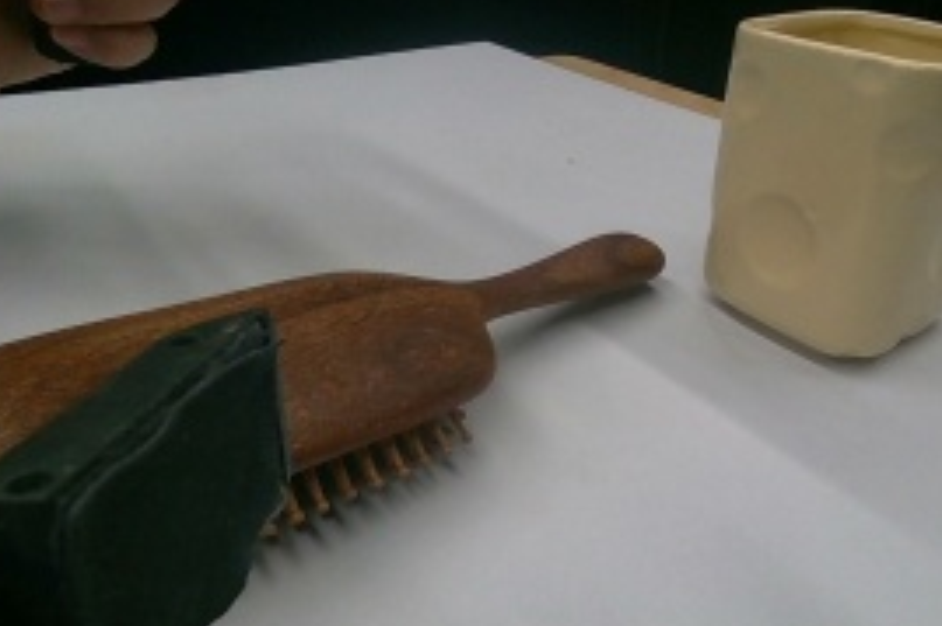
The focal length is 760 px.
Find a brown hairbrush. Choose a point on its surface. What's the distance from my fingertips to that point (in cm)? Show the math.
Where the fingertips would meet: at (636, 330), depth ~ 11.2 cm
Brown hairbrush: at (383, 337), depth ~ 20.5 cm
Ahead = object depth - fingertip depth = 20.5 - 11.2 = 9.3 cm
Right of the fingertips ~ -6.1 cm
Down from the fingertips ~ 0.7 cm
Distance = sqrt(ahead**2 + right**2 + down**2) = sqrt(9.3**2 + (-6.1)**2 + 0.7**2) = 11.1 cm
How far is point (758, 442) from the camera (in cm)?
24.0
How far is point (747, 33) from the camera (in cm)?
25.6
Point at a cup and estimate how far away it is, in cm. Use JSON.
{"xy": [873, 96], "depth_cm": 22.9}
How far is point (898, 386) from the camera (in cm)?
27.0
